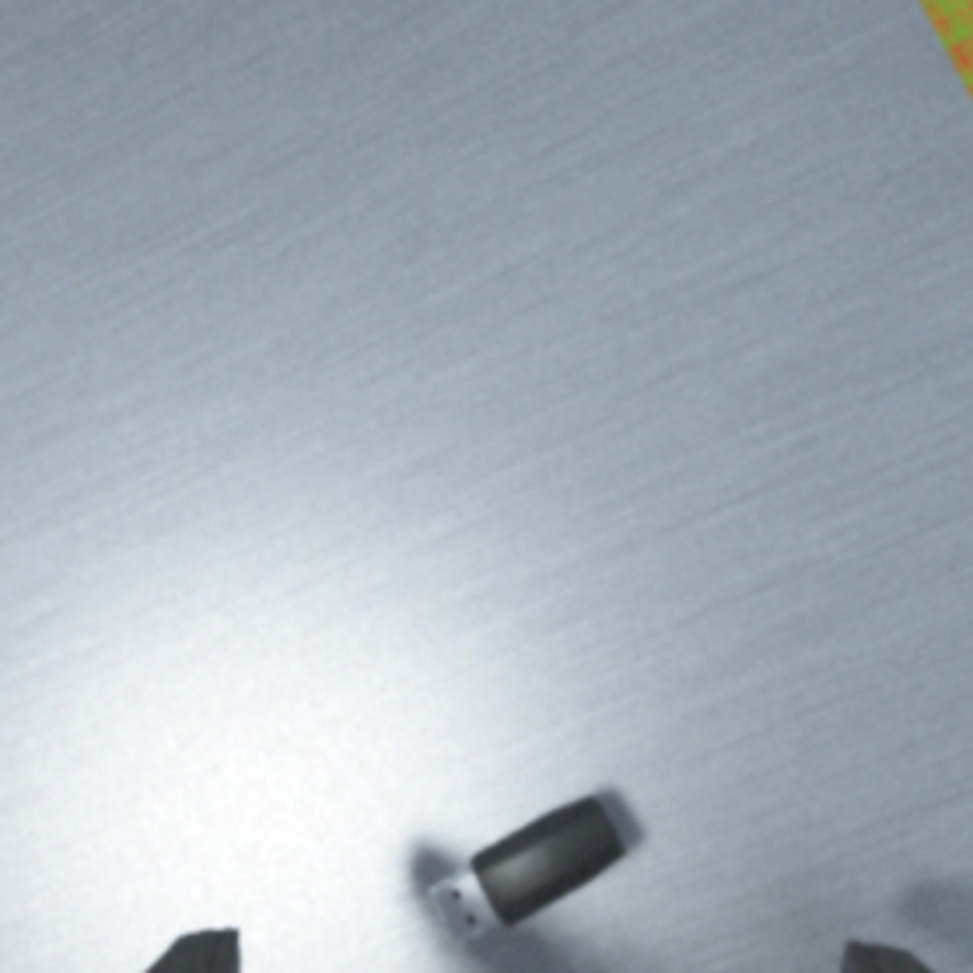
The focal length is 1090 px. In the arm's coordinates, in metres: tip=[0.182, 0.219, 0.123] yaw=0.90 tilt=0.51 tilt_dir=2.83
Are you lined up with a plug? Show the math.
Plug: at (530, 869)
Where the gripper would land: (563, 899)
Error right in the image: about -0.003 m
Error up in the image: about 0.005 m
Image right, in the arm's axes = (cos(yaw), sin(yaw)) = (cos(0.90), sin(0.90)) = (0.622, 0.783)
Image up, in the arm's axes = (-sin(yaw), cos(yaw)) = (-0.783, 0.622)
Move = error right * image right + error up * image up = -0.003 * (0.622, 0.783) + 0.005 * (-0.783, 0.622) = (-0.006, 0.001) m
Target = tip + move = (0.182, 0.219) + (-0.006, 0.001) = (0.176, 0.220) m
Length of the move = sqrt((-0.006)^2 + 0.001^2) = 0.006 m
Lined up (within 0.02 m)? 0.006 < 0.02, so yes
